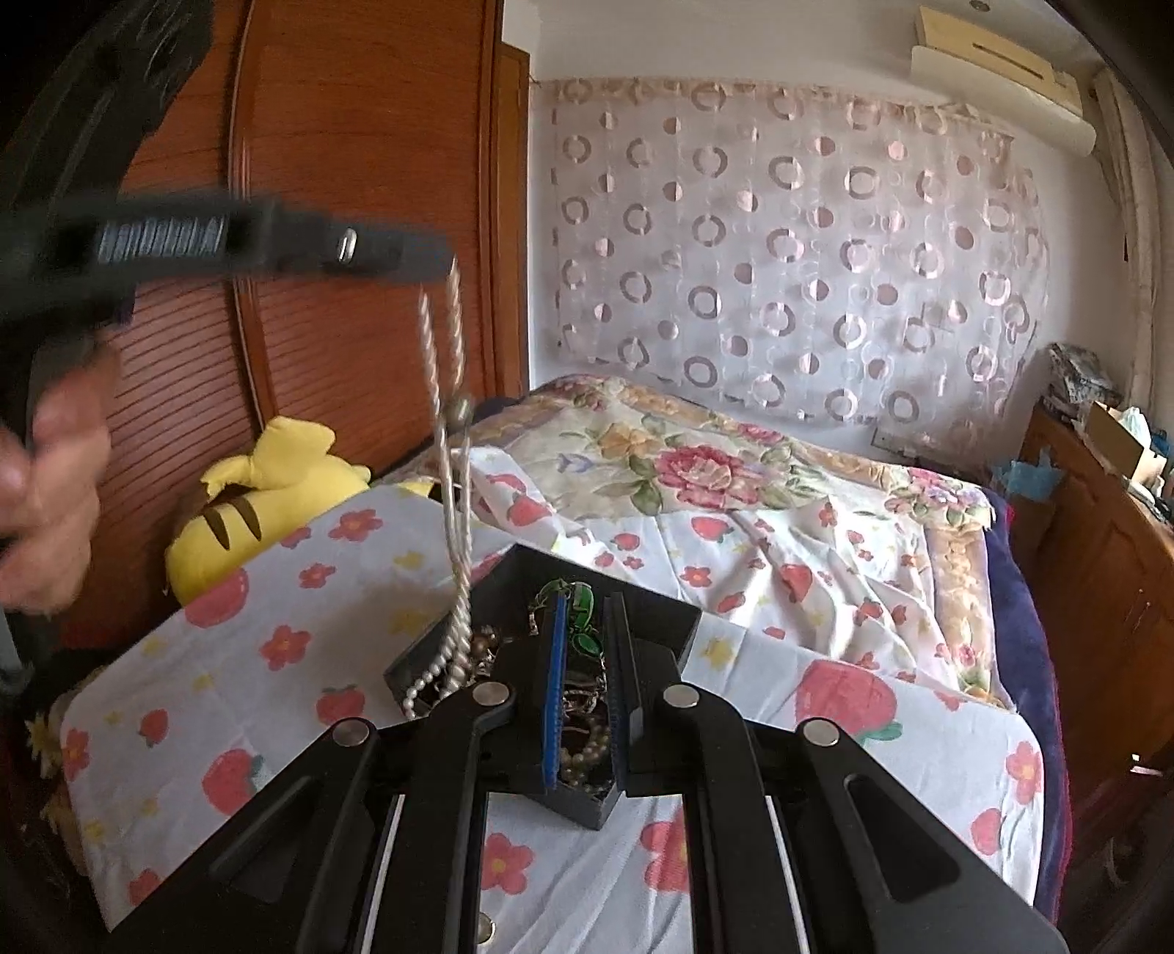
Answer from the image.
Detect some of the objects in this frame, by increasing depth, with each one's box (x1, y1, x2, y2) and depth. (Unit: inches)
- black box: [384, 544, 701, 830], 11.2 in
- yellow plush toy: [165, 417, 371, 605], 24.0 in
- floral blanket: [61, 379, 1043, 954], 26.2 in
- patterned curtain: [535, 79, 1047, 460], 57.5 in

